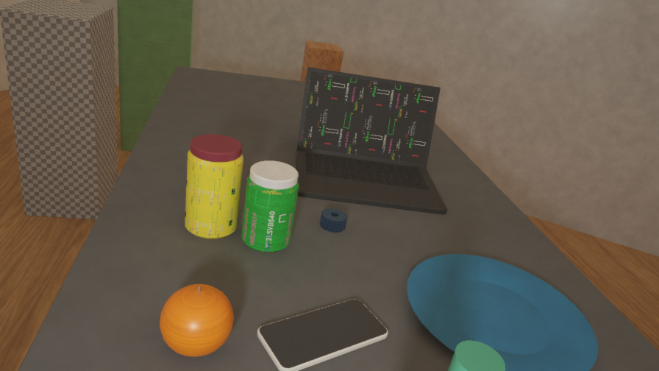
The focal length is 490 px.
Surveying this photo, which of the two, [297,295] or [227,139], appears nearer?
[297,295]

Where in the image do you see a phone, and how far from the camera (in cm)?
(321, 335), 60.5 cm

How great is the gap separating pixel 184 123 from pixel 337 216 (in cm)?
53.0

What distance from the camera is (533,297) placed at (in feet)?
2.47

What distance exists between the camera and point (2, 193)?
2.32 m

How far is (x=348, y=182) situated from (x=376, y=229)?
0.16 m

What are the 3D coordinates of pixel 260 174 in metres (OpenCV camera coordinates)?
(-0.100, -0.015, 0.711)

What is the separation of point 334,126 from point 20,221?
1743mm

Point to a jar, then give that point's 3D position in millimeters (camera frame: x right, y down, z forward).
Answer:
[270, 206], at (-86, 31, 715)

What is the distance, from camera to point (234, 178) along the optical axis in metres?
0.73

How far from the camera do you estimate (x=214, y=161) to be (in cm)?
70.5

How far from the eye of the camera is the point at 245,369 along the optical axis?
549mm

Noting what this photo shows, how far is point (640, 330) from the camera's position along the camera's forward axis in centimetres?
218.0

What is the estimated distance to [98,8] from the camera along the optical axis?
2.12 m

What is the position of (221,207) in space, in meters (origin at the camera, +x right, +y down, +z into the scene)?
(-0.162, 0.034, 0.740)

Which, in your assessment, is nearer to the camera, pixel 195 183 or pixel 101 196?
pixel 195 183

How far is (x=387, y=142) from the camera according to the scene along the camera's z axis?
112.8cm

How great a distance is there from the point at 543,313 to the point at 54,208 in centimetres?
214.0

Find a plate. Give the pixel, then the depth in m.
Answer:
(501, 313), 0.711 m

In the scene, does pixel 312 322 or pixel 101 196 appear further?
pixel 101 196
